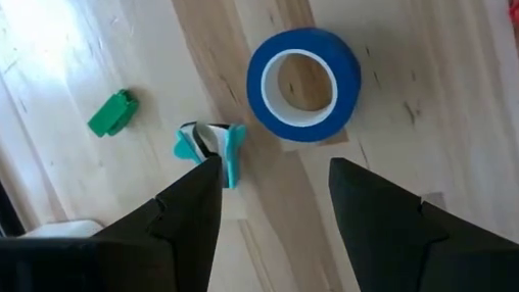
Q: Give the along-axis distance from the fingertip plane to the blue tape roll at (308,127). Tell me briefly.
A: Estimated 7.6 cm.
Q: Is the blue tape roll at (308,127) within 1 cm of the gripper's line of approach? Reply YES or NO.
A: NO.
